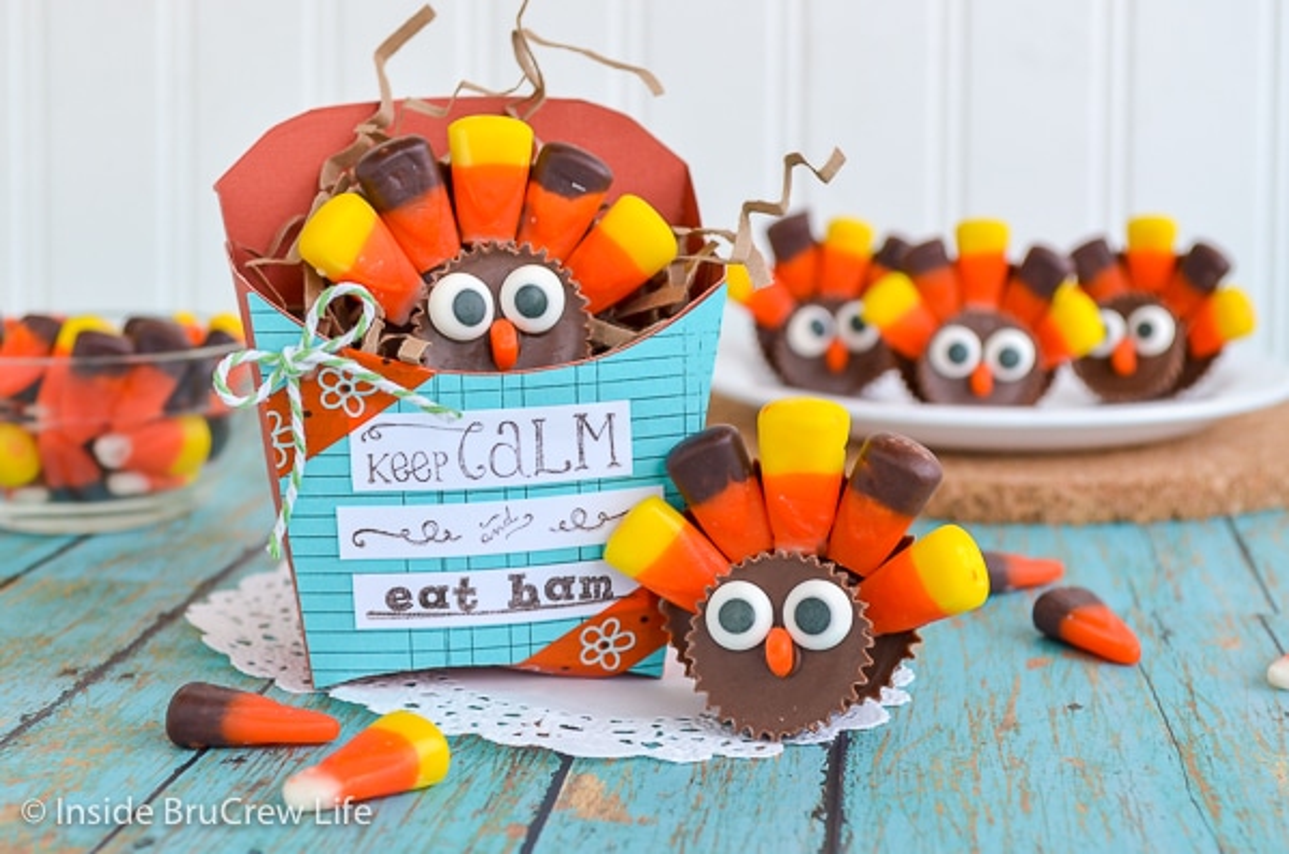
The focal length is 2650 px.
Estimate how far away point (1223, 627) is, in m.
0.432
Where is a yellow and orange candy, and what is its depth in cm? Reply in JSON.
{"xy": [373, 764], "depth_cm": 35.1}
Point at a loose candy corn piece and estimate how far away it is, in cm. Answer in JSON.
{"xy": [242, 719], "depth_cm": 36.6}
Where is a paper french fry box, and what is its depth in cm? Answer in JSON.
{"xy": [487, 467], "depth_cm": 38.1}
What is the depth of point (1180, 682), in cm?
40.1
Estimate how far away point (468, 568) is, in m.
0.384
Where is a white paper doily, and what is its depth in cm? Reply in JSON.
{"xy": [504, 693], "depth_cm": 39.1}
